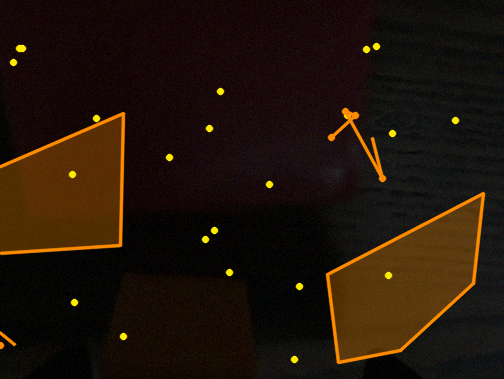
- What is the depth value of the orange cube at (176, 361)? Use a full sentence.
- From the viewpoint of this photo, the orange cube at (176, 361) is 7.9 cm away.
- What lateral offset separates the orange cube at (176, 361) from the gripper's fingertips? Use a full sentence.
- Measured left/right from the fingertips, the orange cube at (176, 361) sits 0.7 cm left.
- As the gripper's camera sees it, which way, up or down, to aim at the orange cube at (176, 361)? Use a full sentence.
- Seen from the hand camera, aiming at the orange cube at (176, 361) calls for a shift up.
